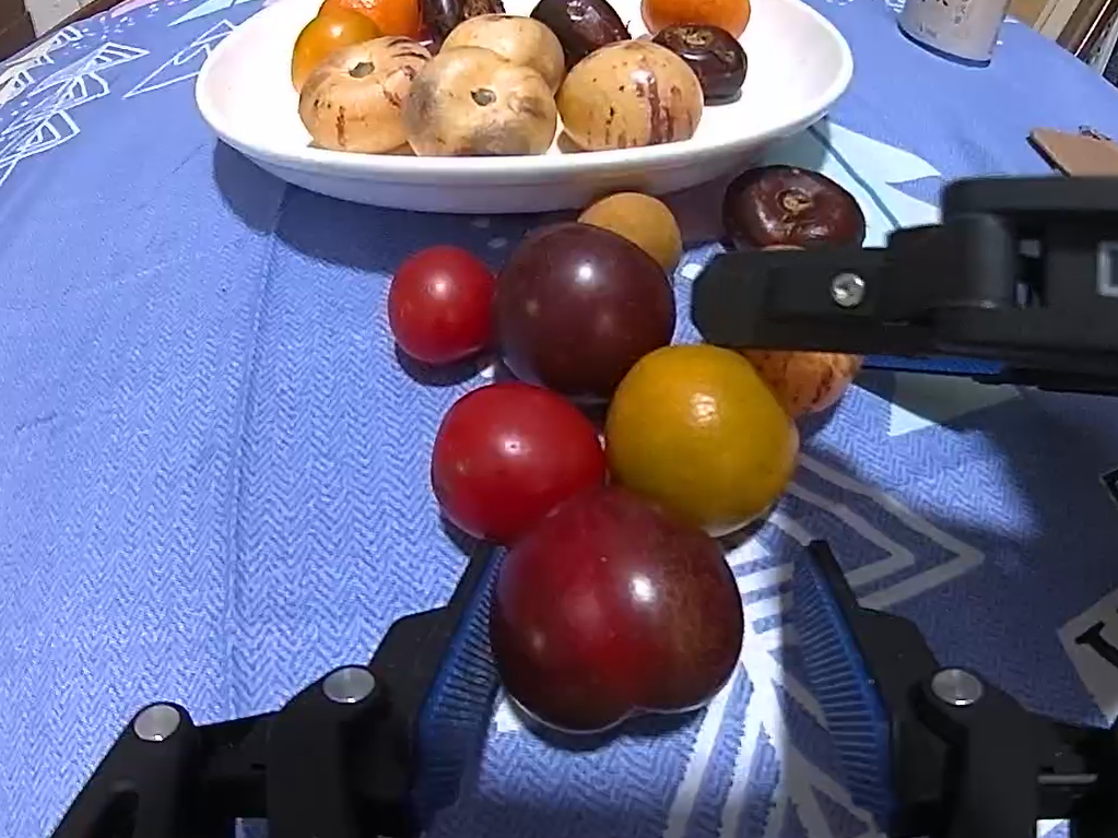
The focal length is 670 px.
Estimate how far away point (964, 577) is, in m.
0.135
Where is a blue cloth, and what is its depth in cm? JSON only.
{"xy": [136, 468], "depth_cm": 12.8}
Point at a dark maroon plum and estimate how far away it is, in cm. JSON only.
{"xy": [615, 616], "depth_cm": 9.0}
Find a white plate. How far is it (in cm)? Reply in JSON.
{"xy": [798, 54], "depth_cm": 25.5}
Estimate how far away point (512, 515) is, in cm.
11.5
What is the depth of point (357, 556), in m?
0.125
